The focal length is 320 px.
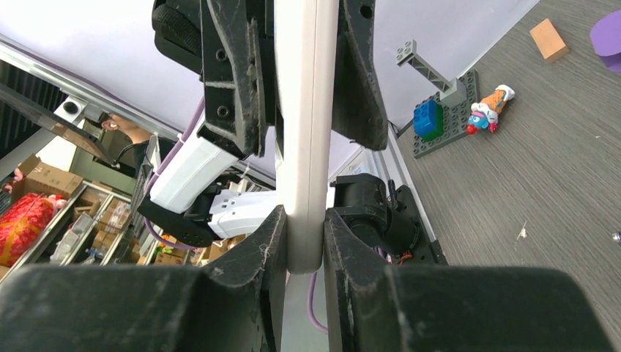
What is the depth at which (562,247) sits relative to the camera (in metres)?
0.317

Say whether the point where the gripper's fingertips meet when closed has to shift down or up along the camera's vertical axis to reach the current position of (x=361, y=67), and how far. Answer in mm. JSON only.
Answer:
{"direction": "up", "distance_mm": 66}

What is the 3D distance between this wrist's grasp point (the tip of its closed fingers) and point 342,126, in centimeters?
4.9

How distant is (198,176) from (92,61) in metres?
0.439

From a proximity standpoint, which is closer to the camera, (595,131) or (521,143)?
(595,131)

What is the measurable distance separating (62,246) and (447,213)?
11.077 feet

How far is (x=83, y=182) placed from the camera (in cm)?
303.7

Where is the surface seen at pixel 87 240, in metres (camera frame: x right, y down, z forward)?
(-2.112, 0.592, 2.944)

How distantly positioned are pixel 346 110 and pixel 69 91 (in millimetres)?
710

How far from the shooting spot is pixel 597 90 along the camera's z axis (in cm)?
36.0

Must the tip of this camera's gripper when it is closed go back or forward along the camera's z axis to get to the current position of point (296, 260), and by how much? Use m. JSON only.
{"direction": "back", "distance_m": 0.022}

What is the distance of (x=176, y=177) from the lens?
39.9cm

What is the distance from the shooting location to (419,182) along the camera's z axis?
538mm

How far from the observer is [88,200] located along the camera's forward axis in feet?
10.250

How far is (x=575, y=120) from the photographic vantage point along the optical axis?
36.4 centimetres

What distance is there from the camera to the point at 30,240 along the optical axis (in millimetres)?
2555

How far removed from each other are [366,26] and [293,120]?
0.266ft

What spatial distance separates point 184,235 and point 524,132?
498mm

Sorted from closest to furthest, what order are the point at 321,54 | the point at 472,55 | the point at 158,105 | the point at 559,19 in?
the point at 321,54
the point at 559,19
the point at 472,55
the point at 158,105

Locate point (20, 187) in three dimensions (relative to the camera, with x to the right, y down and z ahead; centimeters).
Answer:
(-256.2, 9.0, 274.7)

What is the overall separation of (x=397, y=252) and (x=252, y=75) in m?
0.399

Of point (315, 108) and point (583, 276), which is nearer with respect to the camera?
point (315, 108)

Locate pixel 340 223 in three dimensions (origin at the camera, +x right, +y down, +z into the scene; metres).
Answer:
(0.011, 0.017, 0.117)

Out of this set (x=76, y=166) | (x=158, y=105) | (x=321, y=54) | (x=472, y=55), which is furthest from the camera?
(x=76, y=166)

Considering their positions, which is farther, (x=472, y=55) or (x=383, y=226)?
(x=472, y=55)

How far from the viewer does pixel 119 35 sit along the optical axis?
58.2cm

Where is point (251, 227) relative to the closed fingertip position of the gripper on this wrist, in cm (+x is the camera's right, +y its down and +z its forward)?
(-8.7, 5.8, 31.8)
